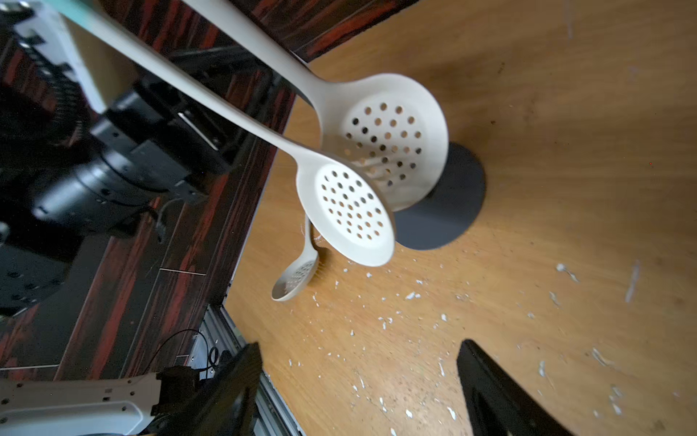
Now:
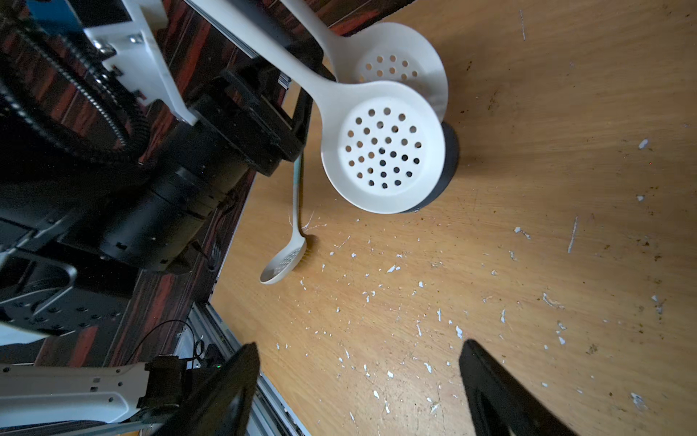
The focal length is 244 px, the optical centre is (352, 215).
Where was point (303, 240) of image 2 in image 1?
[315, 253]
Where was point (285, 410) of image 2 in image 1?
[298, 429]
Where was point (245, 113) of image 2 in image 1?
moved
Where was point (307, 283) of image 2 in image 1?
[320, 299]
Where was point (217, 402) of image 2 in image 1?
on the gripper
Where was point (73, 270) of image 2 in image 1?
moved
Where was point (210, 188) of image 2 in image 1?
moved
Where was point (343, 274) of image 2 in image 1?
[358, 295]
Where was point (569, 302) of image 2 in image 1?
[627, 363]
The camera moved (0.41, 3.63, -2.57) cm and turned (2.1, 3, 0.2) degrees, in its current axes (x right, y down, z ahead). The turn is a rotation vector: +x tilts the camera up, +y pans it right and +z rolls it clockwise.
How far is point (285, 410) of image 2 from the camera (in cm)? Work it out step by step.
Match in image 1: (298, 429)
Lens distortion: small, but non-square pixels can throw off triangulation
Estimated depth ≈ 37.8 cm
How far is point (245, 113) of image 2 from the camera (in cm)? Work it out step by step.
Match in image 1: it moved, so can't triangulate
Estimated depth ≈ 17.7 cm
